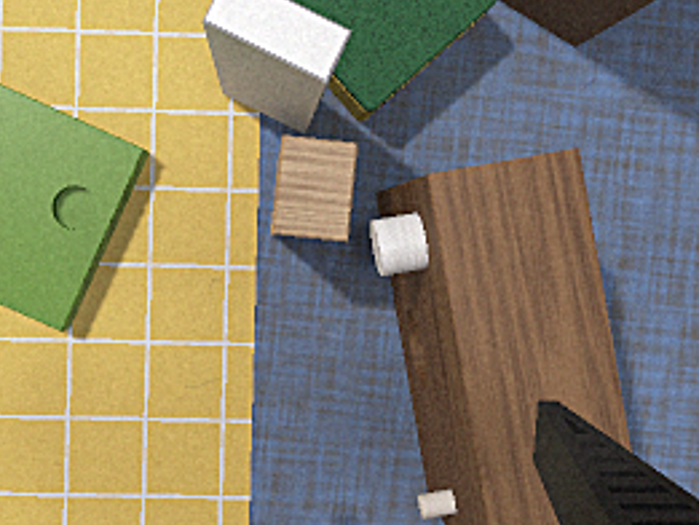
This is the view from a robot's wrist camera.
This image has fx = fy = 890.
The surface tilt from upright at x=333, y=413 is 90 deg.
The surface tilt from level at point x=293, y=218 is 1 deg.
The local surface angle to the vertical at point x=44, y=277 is 90 deg.
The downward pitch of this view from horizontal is 84 deg.
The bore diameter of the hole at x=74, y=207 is 0.017 meters.
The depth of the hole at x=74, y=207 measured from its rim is 0.005 meters.
